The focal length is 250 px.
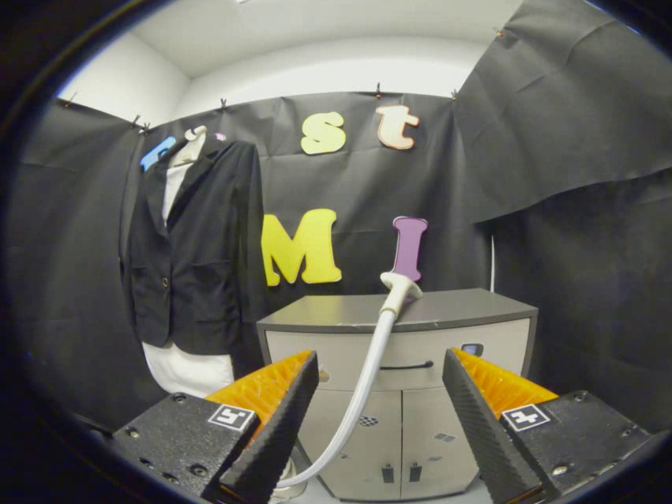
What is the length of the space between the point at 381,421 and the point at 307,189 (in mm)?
912

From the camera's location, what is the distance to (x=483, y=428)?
0.061 metres

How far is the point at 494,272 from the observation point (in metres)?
0.861

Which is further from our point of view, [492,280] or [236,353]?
[492,280]

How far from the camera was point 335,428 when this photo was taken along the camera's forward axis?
0.416 metres

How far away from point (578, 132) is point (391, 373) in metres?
0.696

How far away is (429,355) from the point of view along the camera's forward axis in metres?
0.394

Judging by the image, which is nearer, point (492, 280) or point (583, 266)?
point (583, 266)

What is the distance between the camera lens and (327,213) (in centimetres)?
97.6

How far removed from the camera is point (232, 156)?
598 mm

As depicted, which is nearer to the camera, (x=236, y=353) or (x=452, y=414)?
(x=452, y=414)

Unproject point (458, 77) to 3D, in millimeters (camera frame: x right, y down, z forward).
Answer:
(582, -1088, 919)

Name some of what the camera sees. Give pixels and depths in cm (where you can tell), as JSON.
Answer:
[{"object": "white shirt", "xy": [189, 368], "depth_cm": 47.9}, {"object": "pale hanger", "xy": [193, 137]}]

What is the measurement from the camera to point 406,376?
1.316ft

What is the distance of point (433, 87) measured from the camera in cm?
94.5

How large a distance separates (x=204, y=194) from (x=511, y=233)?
951 millimetres

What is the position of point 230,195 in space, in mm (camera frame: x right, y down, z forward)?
(-268, -156, 578)

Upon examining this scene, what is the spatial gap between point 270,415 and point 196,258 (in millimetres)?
554
